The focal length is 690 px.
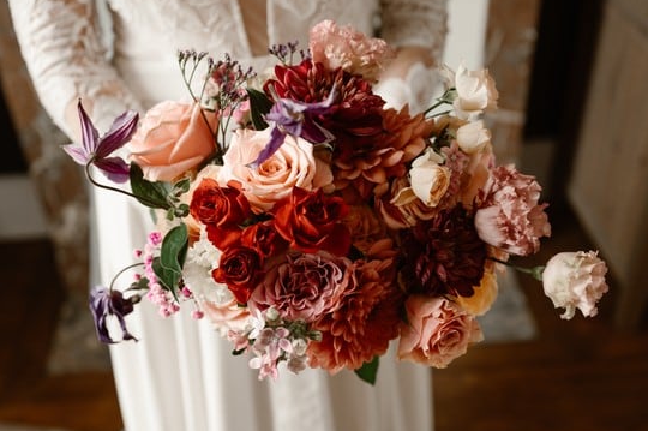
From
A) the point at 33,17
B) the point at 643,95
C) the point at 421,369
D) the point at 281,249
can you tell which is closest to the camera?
the point at 281,249

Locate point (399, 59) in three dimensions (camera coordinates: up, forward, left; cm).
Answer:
(23, 102, -11)

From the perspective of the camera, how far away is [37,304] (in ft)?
6.90

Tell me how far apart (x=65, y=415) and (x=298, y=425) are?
92 cm

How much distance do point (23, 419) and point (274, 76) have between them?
1.46 m

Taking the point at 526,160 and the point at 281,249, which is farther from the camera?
the point at 526,160

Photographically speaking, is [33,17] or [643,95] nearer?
[33,17]

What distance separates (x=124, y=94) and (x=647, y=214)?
137 centimetres

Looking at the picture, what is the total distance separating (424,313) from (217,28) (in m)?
0.55

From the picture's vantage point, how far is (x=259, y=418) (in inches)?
42.7

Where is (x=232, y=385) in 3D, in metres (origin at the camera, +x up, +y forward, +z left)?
(-0.25, 1.02, 0.14)

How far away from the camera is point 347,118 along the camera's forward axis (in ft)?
1.98

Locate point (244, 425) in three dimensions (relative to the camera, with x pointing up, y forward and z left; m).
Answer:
(-0.32, 1.06, 0.12)

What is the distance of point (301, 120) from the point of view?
58cm

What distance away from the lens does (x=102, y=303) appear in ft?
2.25

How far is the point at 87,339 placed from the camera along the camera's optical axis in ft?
6.46

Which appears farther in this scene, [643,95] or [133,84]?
[643,95]

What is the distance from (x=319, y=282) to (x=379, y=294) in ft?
0.20

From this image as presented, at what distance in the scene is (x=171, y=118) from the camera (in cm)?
64

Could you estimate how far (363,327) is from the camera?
2.04 ft

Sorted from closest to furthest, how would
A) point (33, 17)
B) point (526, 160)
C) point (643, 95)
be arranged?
point (33, 17)
point (643, 95)
point (526, 160)

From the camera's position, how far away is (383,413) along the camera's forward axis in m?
1.19

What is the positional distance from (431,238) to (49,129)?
4.64 feet
